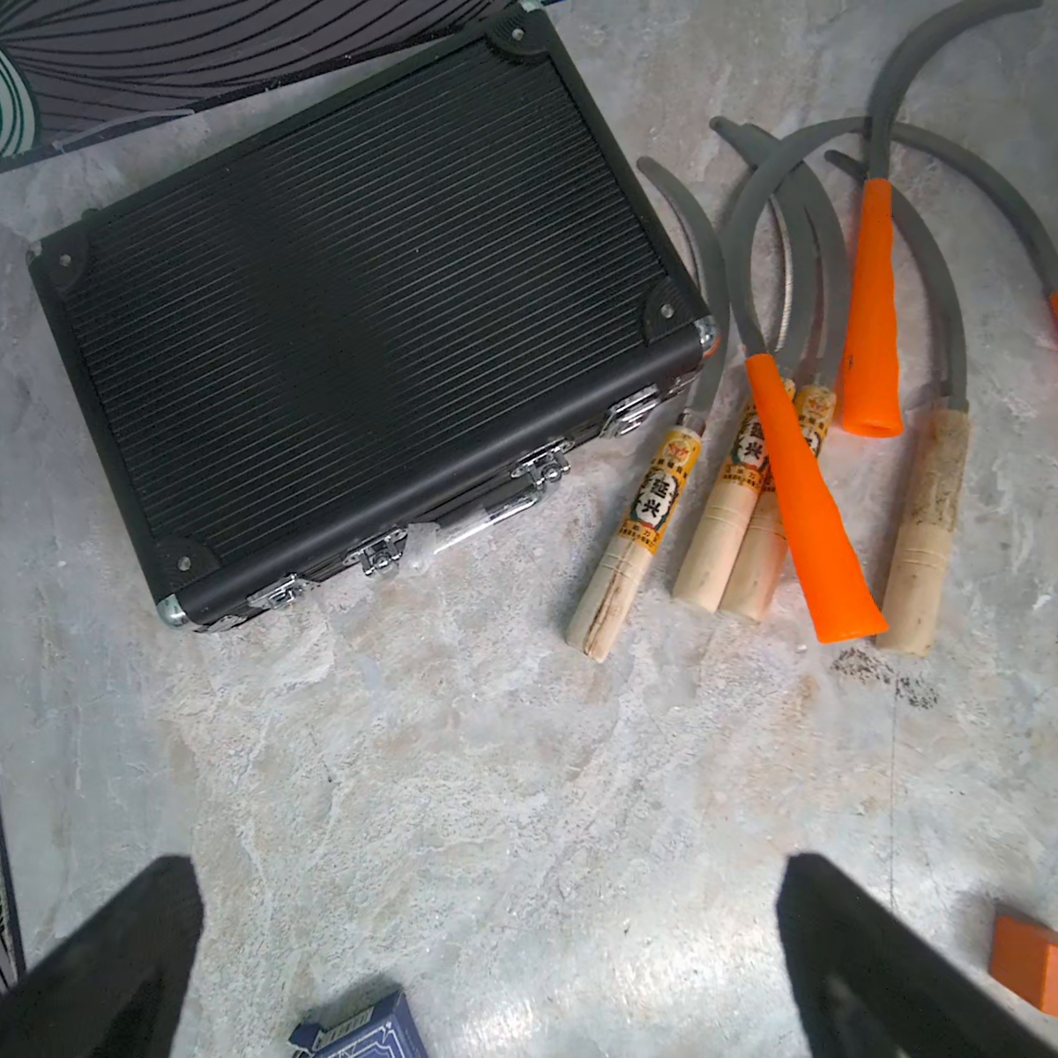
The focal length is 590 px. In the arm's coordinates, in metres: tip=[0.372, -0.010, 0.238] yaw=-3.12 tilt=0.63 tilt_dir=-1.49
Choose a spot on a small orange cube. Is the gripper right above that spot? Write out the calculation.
Small orange cube: pixel (1057, 975)
Going straight down, the gripper lands at: (504, 708)
Offset right in the image ≈ 0.254 m
Offset up in the image ≈ -0.109 m
Image right, in the arm's axes = (cos(yaw), sin(yaw)) = (cos(-3.12), sin(-3.12)) = (-1.000, -0.022)
Image up, in the arm's axes = (-sin(yaw), cos(yaw)) = (0.022, -1.000)
Move = offset right × image right + offset up × image up = 0.254 × (-1.000, -0.022) + (-0.109) × (0.022, -1.000) = (-0.256, 0.103) m
New position = tip + move = (0.372, -0.010) + (-0.256, 0.103) = (0.116, 0.093) m
Distance to move = √((-0.256)² + 0.103²) = 0.276 m
Lined up (within 0.02 m)? 0.276 ≥ 0.02, so no
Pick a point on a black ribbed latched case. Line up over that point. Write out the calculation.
Black ribbed latched case: pixel (376, 306)
Going straight down, the gripper lands at: (504, 708)
Offset right in the image ≈ -0.061 m
Offset up in the image ≈ 0.187 m
Image right, in the arm's axes = (cos(yaw), sin(yaw)) = (cos(-3.12), sin(-3.12)) = (-1.000, -0.022)
Image up, in the arm's axes = (-sin(yaw), cos(yaw)) = (0.022, -1.000)
Move = offset right × image right + offset up × image up = -0.061 × (-1.000, -0.022) + 0.187 × (0.022, -1.000) = (0.065, -0.186) m
New position = tip + move = (0.372, -0.010) + (0.065, -0.186) = (0.437, -0.196) m
Distance to move = √(0.065² + (-0.186)²) = 0.197 m
Lined up before moving (within 0.02 m)? 0.197 ≥ 0.02, so no
